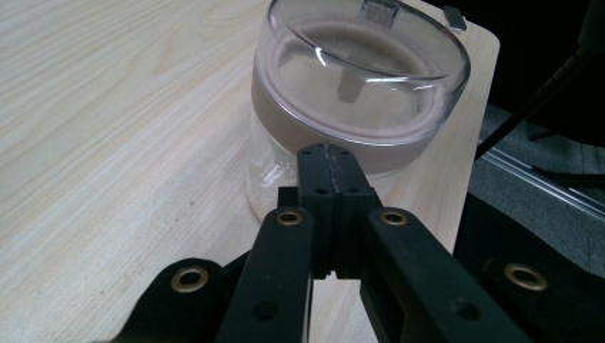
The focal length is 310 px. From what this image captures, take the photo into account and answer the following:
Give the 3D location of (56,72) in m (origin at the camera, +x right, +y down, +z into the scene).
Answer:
(-0.172, -0.070, 0.216)

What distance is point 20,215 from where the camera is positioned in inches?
6.24

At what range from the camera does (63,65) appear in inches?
8.70

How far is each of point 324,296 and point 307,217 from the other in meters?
0.102

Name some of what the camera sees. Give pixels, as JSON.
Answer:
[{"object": "cup", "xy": [357, 86]}]

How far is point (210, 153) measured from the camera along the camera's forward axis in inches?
7.89

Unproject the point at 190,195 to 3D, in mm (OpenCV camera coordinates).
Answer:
(-65, 14, 182)

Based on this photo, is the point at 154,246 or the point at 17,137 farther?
the point at 17,137

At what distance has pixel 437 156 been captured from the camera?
0.236 meters

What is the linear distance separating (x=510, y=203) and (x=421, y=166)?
102.8 centimetres

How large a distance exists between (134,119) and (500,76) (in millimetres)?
1193

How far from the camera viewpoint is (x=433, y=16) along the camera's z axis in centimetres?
36.0

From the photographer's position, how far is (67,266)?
14.9 centimetres

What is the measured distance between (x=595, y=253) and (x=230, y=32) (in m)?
1.291

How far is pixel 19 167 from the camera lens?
17.2 centimetres

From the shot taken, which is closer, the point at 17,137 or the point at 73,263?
the point at 73,263

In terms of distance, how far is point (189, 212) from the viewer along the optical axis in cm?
17.6

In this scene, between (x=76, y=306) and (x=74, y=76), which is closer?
(x=76, y=306)
